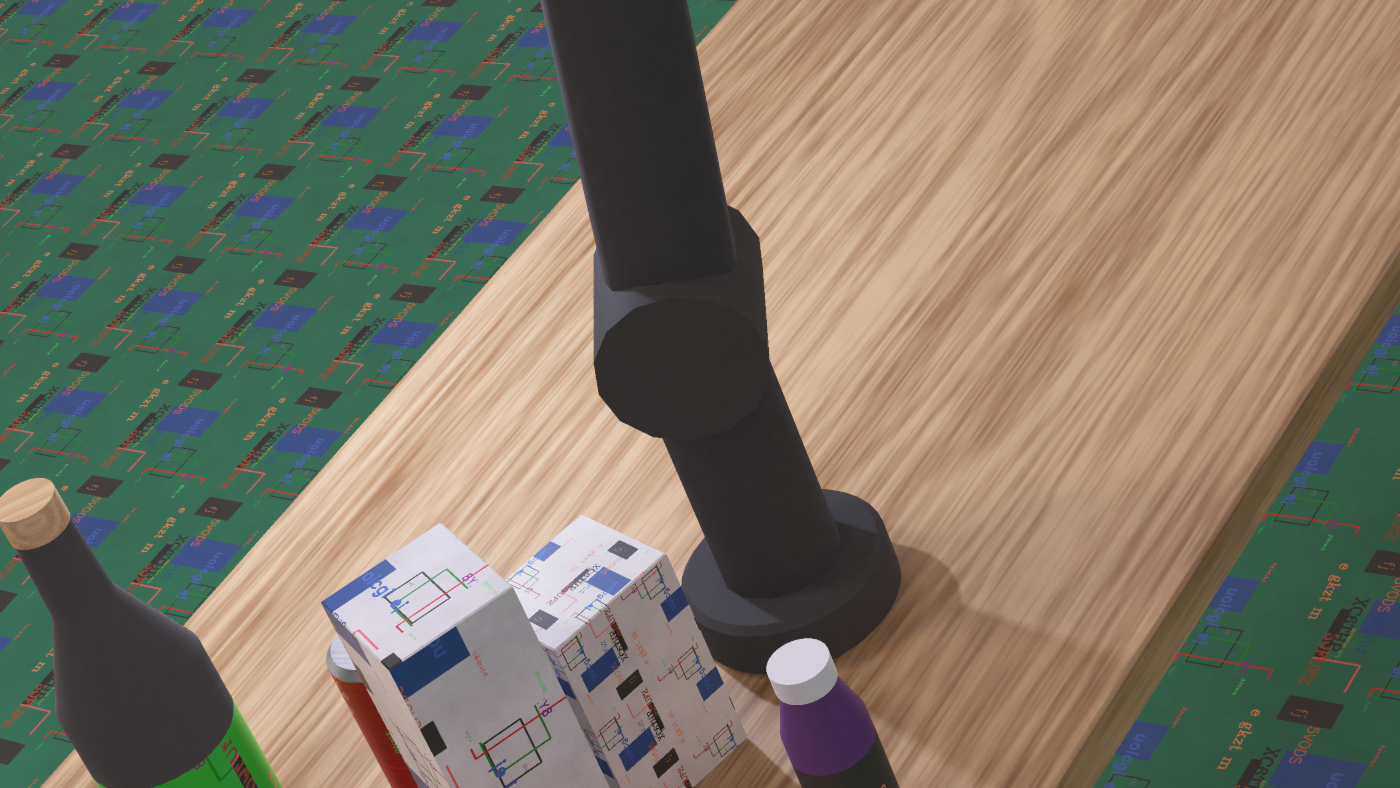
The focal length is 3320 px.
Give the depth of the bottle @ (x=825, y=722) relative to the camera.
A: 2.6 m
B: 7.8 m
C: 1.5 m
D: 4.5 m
C
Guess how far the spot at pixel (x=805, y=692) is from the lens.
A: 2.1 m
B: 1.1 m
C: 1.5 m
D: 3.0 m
C
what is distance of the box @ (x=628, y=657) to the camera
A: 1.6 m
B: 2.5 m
A
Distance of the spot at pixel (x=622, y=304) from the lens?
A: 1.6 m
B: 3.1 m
A
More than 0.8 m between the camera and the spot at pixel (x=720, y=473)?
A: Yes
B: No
A
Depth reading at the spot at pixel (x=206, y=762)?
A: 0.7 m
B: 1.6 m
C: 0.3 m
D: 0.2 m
B
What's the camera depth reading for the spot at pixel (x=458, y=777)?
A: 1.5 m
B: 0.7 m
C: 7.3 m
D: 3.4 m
A
